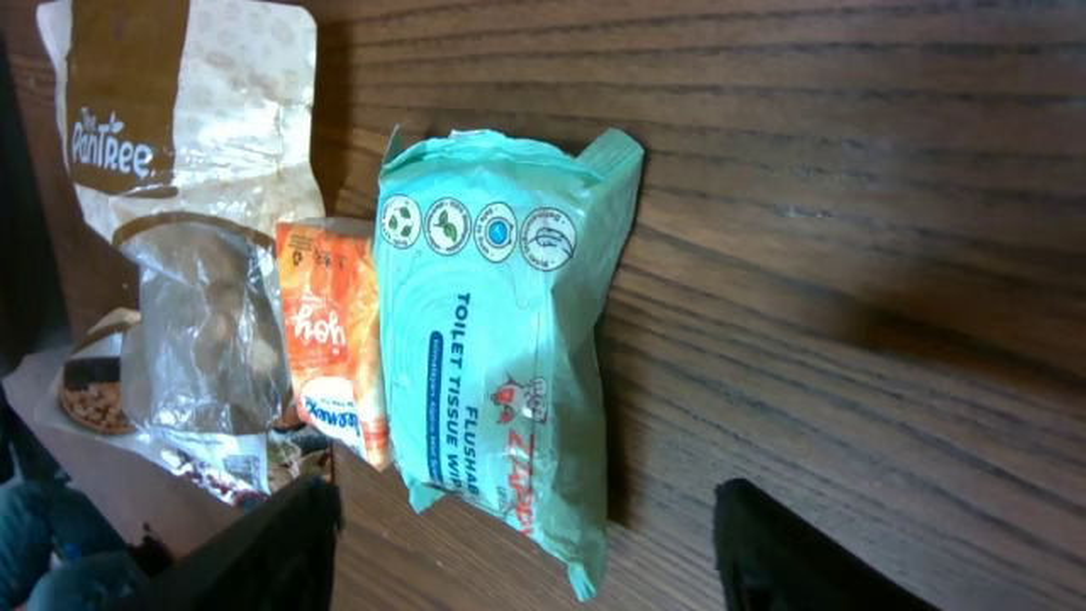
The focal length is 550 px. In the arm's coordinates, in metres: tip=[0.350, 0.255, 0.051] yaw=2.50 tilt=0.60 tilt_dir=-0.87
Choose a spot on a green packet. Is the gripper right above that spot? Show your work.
Green packet: at (503, 213)
Where the gripper would land: (664, 384)
Gap right in the picture ~ -0.034 m
Gap up in the picture ~ 0.043 m
Picture right, in the arm's axes = (cos(yaw), sin(yaw)) = (cos(2.50), sin(2.50)) = (-0.801, 0.598)
Picture up, in the arm's axes = (-sin(yaw), cos(yaw)) = (-0.598, -0.801)
Move = gap right * picture right + gap up * picture up = -0.034 * (-0.801, 0.598) + 0.043 * (-0.598, -0.801) = (0.002, -0.055) m
Target = tip + move = (0.350, 0.255) + (0.002, -0.055) = (0.352, 0.200) m
Length of the move = sqrt(0.002**2 + (-0.055)**2) = 0.055 m
Lined up (within 0.02 m)? 0.055 >= 0.02, so no
